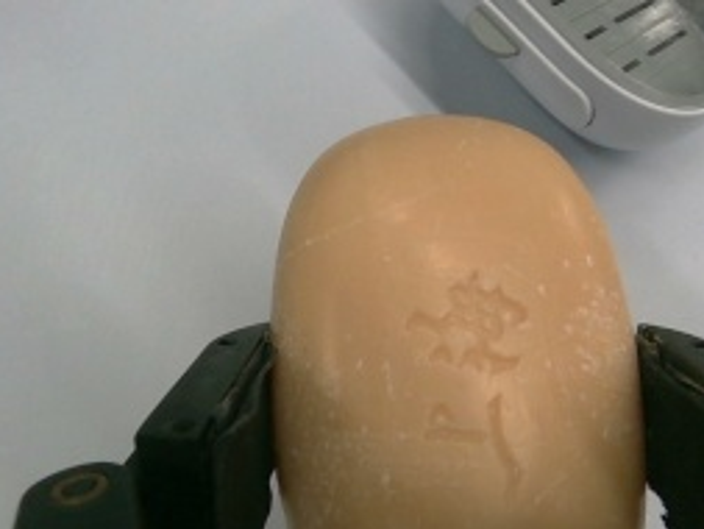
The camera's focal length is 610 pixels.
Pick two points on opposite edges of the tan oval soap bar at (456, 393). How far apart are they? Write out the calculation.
Actual span ≈ 5.2 cm
Opposite edges: (274, 403), (635, 384)
Span in the image = √((635 − 274)² + (403 − 384)²) = 361 px
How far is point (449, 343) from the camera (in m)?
0.078
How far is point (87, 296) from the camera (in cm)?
20.4
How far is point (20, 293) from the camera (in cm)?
20.2
